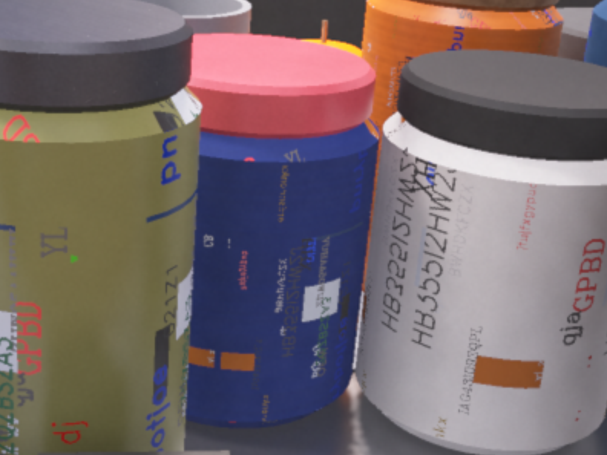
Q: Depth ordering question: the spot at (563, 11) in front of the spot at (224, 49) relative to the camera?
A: No.
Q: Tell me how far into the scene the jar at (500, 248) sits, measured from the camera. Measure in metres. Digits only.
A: 0.316
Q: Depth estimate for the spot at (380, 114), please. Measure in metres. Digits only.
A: 0.419
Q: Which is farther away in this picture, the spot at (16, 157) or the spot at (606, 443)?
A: spot at (606, 443)
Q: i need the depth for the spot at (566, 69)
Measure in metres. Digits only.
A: 0.353
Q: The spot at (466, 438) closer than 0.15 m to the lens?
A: No.
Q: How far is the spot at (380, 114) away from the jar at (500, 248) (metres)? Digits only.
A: 0.117
